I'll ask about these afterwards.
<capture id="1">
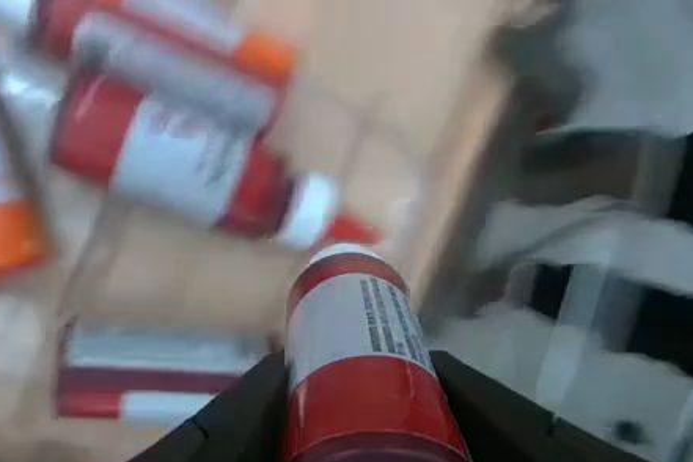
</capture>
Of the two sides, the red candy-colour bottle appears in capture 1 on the left.
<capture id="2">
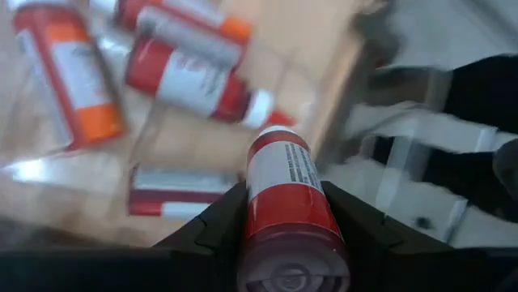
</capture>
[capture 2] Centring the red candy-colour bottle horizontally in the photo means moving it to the right.
